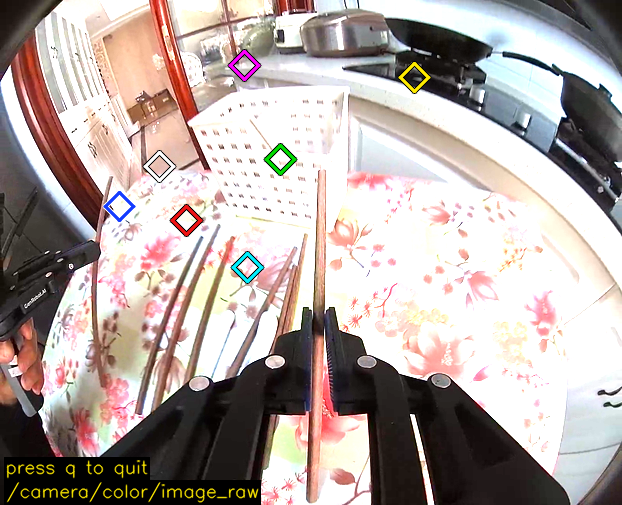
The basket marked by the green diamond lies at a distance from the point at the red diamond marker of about 200 millimetres.
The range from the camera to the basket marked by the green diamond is 209 millimetres.
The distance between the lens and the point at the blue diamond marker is 388 millimetres.
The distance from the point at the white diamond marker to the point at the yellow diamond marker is 2463 millimetres.
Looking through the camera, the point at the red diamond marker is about 323 millimetres away.
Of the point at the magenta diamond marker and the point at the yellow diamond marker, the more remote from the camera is the point at the magenta diamond marker.
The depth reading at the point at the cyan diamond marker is 264 millimetres.
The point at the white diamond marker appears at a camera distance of 1990 millimetres.
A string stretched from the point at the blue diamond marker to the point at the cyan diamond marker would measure 388 millimetres.
